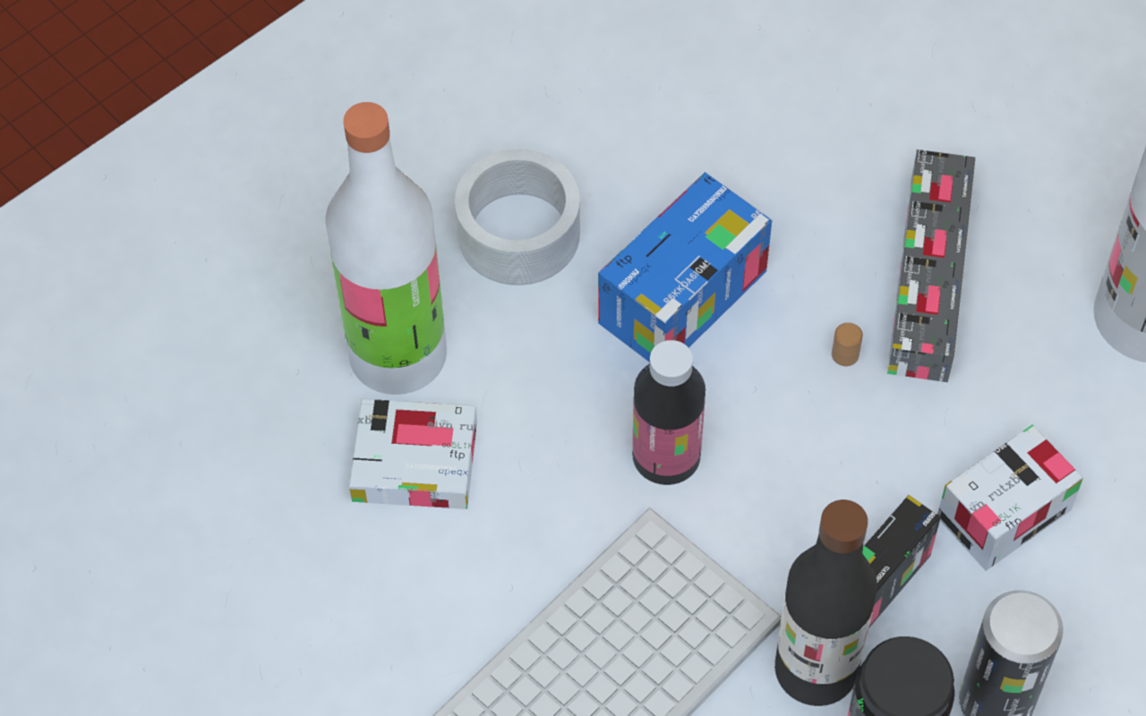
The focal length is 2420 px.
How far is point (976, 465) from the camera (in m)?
1.759
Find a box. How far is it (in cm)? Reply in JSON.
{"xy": [932, 266], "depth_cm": 186.3}
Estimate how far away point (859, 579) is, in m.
1.585
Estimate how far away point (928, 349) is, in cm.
182.5
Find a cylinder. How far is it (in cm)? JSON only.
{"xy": [847, 344], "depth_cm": 183.7}
